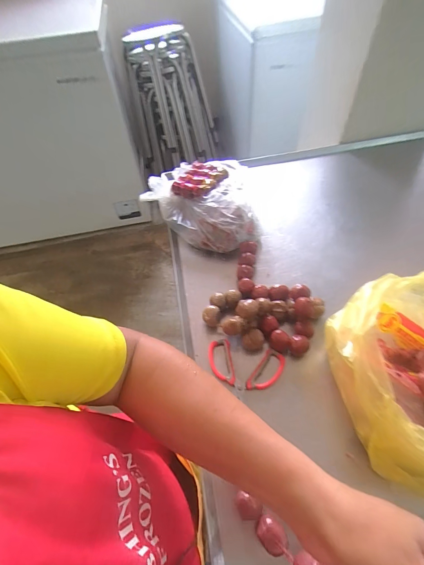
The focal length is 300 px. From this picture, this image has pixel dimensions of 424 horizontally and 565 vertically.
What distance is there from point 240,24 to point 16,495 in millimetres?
1525

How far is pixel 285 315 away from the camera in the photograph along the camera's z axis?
1.754 feet

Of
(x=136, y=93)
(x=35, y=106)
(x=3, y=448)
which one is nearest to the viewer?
(x=3, y=448)

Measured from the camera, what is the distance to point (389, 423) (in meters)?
0.34

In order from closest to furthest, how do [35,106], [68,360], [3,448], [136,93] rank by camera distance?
[3,448] < [68,360] < [35,106] < [136,93]

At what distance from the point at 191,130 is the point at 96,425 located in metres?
1.47

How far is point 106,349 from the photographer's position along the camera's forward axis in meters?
0.27

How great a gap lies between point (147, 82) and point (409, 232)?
4.236 feet

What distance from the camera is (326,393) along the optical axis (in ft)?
1.54

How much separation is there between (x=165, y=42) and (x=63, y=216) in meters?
1.03

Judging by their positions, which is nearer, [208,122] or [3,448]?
[3,448]

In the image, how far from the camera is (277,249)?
643mm

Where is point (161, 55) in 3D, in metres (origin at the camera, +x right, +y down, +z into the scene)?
(-0.216, -0.983, 1.289)

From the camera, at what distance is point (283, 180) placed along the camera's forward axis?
73.9 cm

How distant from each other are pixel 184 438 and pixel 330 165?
75.4cm

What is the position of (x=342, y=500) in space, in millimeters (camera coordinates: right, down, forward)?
(94, 157, 215)

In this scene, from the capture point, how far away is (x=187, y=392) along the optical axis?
0.28m

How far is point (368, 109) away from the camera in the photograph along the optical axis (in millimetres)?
743

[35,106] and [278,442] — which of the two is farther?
[35,106]

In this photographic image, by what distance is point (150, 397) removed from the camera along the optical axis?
0.29 metres

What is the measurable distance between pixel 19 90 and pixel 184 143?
719 mm

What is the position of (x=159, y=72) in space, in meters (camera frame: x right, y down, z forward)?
(-0.220, -0.870, 1.236)

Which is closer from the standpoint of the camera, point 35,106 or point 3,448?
point 3,448
